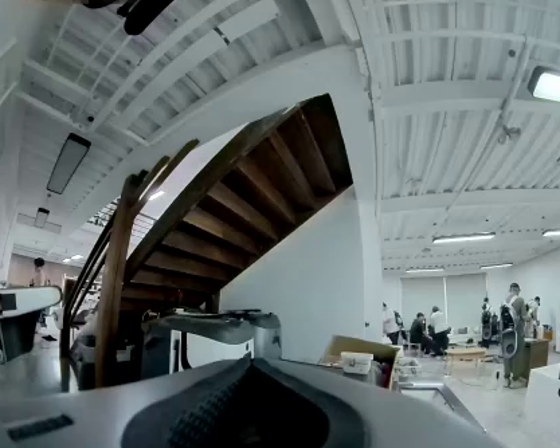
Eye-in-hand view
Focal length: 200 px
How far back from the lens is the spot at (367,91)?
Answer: approximately 1088 millimeters
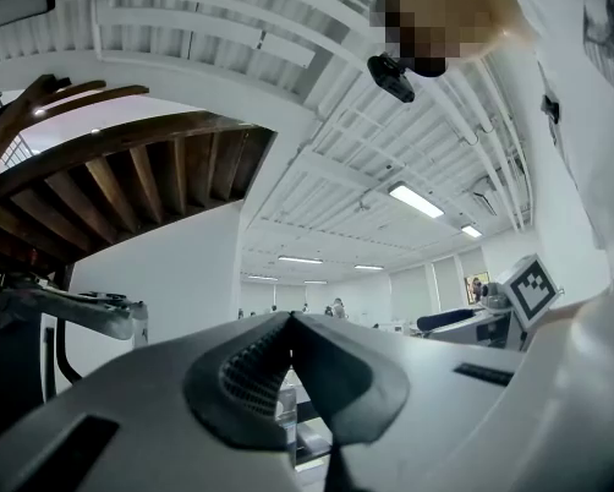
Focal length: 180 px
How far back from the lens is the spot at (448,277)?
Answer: approximately 5153 millimeters
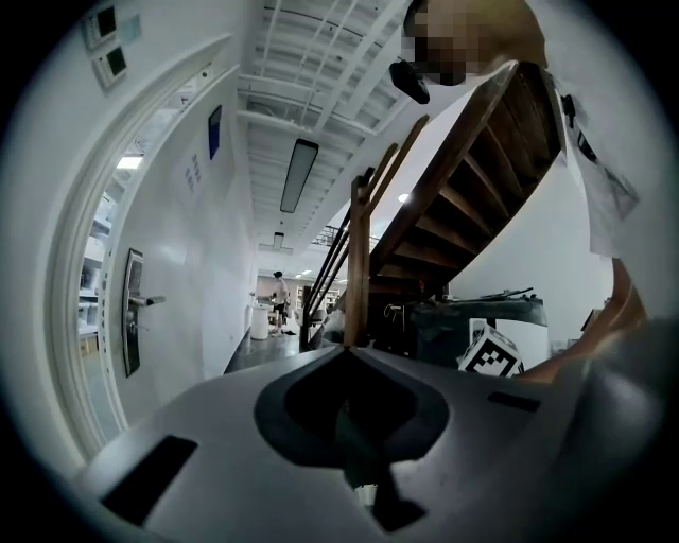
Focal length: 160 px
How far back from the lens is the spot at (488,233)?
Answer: approximately 1291 millimeters
